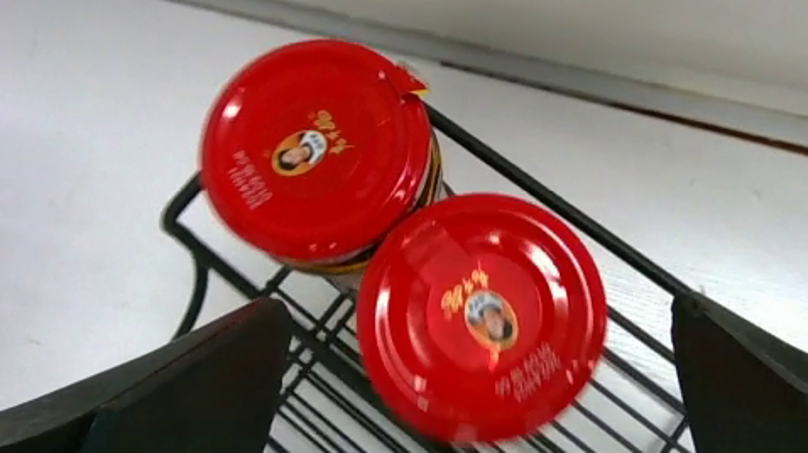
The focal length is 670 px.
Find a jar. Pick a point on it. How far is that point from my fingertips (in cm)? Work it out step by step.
Where the fingertips would meet: at (478, 309), depth: about 14.9 cm
Jar: at (482, 310), depth: about 17.4 cm
Forward = object depth - fingertip depth = 17.4 - 14.9 = 2.5 cm
Right of the fingertips: about 0.0 cm
Down from the fingertips: about 0.3 cm
Straight-line distance = sqrt(forward^2 + right^2 + down^2) = sqrt(2.5^2 + 0.0^2 + 0.3^2) = 2.5 cm
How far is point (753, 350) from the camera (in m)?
0.105
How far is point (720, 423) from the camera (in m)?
0.117
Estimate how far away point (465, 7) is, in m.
0.470
